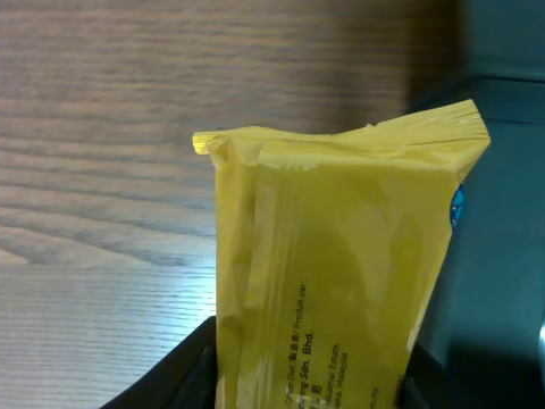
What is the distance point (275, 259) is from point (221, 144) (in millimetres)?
25

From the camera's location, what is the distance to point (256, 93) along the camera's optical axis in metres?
0.199

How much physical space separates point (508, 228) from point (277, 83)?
0.148m

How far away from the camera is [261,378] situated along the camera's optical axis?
0.073 m

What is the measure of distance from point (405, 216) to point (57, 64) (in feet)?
0.710

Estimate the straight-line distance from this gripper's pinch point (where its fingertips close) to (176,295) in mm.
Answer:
141

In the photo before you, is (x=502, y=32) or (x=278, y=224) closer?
(x=278, y=224)

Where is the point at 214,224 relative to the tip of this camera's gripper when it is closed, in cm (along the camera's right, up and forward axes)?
(-3.9, 2.3, 11.6)

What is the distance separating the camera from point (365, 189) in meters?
0.065

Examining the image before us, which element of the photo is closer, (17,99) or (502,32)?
(502,32)

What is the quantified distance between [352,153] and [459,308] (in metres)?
0.174

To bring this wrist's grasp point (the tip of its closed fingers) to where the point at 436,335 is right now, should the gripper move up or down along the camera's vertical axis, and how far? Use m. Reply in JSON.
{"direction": "down", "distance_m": 0.041}

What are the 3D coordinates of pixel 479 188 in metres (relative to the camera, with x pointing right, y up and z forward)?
(0.111, 0.009, 0.189)

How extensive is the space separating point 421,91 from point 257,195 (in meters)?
0.156

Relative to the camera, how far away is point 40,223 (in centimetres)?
22.3

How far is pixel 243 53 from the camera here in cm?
19.7

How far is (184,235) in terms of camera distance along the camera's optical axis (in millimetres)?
214

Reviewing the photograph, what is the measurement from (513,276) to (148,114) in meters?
0.221

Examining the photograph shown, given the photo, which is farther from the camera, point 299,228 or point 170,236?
point 170,236

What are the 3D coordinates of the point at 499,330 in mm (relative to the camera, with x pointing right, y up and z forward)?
(128, -71, 199)

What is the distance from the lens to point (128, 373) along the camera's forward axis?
0.756ft

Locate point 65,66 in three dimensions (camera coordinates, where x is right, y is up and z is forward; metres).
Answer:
(-0.113, 0.075, 0.208)

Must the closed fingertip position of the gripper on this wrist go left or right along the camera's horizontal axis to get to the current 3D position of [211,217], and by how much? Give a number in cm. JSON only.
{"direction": "left", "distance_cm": 4.0}

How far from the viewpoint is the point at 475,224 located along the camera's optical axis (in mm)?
193

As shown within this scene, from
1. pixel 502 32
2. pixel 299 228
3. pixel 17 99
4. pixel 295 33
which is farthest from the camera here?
pixel 17 99

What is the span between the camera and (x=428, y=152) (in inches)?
2.74

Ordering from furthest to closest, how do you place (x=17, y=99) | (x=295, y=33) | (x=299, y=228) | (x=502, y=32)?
(x=17, y=99), (x=295, y=33), (x=502, y=32), (x=299, y=228)
